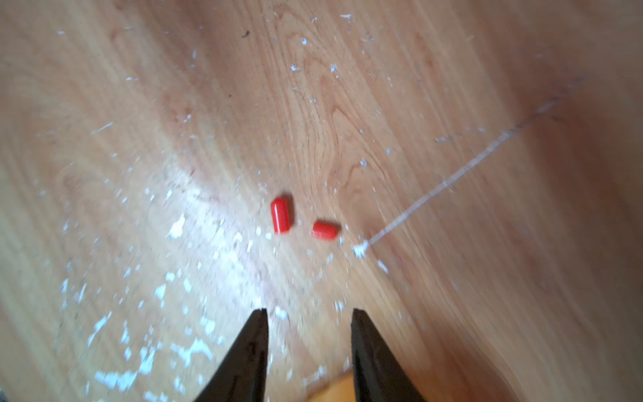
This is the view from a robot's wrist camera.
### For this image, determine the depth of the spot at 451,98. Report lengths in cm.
~15.0 centimeters

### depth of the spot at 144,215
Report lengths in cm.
~17.8 centimeters

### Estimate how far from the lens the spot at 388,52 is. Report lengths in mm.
~152 millimeters

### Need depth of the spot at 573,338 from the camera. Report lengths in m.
~0.153 meters

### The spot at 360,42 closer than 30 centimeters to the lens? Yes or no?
yes

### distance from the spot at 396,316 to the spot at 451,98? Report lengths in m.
~0.146 meters

